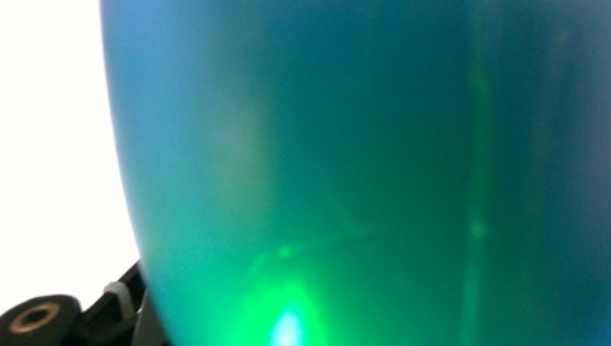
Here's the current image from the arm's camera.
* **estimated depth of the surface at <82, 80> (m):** 0.26
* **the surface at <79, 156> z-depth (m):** 0.23
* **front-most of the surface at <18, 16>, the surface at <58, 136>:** surface at <58, 136>
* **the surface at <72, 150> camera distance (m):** 0.23
